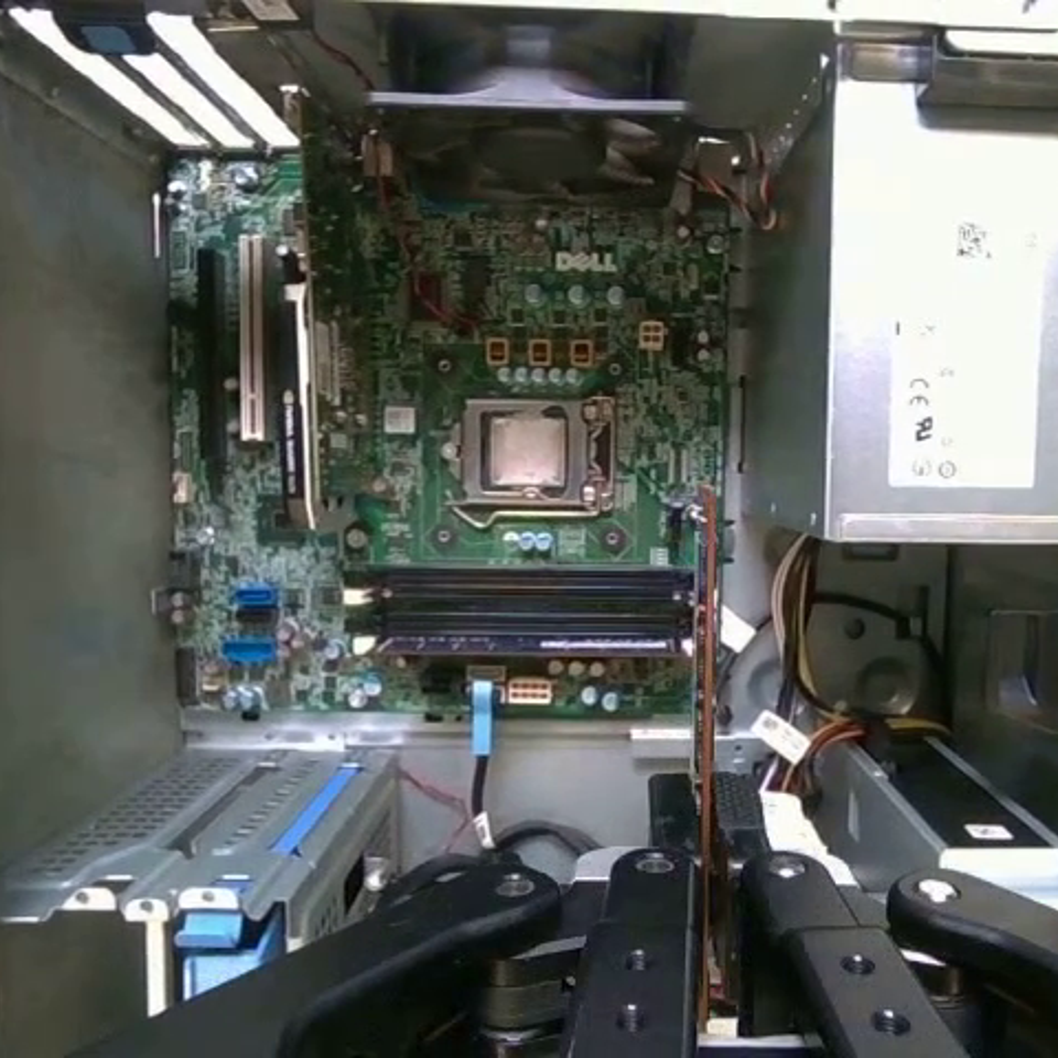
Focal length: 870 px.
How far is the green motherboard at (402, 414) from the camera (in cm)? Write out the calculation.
Physical size ≈ 24.2 cm
Edge pixels: (175, 413), (724, 417)
Size in pixels = √((724 - 175)² + (417 - 413)²) = 549 px
Depth = focal length · physical size / size in pixels = 870 · 24.2 / 549 = 38.3 cm
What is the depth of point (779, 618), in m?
0.398
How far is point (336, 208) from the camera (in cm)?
33.8
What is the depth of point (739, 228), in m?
0.389
